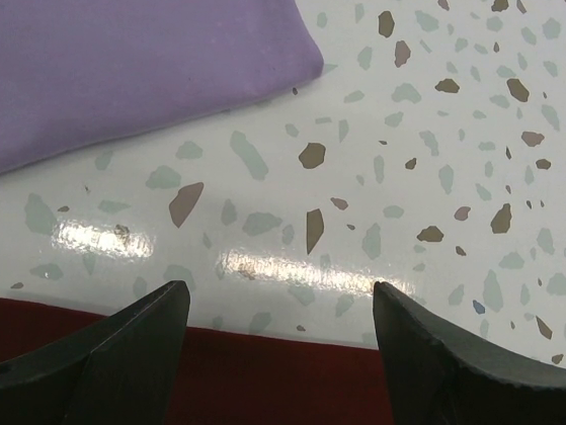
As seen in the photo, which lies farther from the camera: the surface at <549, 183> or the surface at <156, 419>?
The surface at <549, 183>.
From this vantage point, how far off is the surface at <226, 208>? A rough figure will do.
22 cm.
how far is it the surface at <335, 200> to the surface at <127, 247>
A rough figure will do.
12 cm.
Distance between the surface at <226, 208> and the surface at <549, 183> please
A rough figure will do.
23 cm.
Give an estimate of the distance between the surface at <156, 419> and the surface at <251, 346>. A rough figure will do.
10 cm.
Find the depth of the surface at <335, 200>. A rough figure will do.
24 cm.
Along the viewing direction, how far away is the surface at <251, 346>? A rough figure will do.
21 cm.
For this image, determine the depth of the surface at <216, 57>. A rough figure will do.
21 cm.
